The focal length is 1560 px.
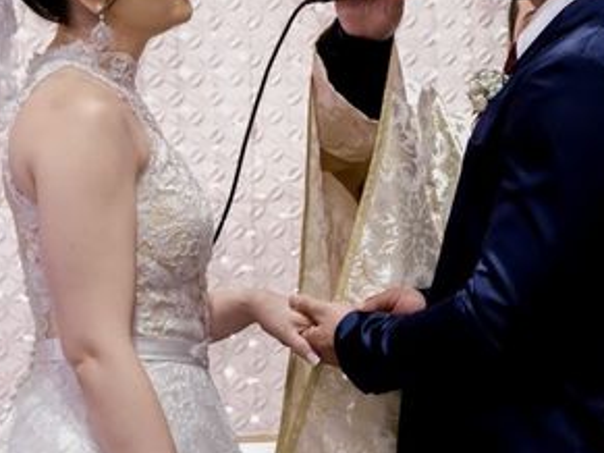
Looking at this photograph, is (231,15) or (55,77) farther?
(231,15)

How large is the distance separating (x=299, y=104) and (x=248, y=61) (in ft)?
0.68

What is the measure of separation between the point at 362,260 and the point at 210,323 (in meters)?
0.29

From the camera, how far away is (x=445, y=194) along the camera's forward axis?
2521 millimetres

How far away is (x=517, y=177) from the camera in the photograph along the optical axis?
2.01 meters

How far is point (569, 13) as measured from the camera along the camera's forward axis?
2.12 meters

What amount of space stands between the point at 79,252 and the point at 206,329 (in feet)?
1.09

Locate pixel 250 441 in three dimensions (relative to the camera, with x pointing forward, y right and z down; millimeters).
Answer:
(4434, -147, 610)

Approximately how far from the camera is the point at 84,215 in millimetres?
1949

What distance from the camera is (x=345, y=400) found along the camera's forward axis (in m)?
2.47

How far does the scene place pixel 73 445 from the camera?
202cm

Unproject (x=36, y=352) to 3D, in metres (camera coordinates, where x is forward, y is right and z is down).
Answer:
(2.14, -0.36, 0.17)

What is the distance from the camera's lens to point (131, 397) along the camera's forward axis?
194cm

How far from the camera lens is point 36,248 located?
208cm

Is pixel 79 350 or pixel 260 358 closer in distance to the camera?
pixel 79 350

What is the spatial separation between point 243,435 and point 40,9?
9.02 feet

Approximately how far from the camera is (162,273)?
2094 mm

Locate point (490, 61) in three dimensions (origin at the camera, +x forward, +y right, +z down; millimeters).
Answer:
(4928, 598, -522)

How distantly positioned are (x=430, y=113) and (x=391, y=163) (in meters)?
0.13

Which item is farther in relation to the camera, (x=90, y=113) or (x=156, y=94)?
(x=156, y=94)

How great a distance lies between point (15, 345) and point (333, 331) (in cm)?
265

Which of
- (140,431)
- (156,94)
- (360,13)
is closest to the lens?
(140,431)

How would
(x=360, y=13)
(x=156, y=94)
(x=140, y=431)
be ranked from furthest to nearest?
(x=156, y=94), (x=360, y=13), (x=140, y=431)
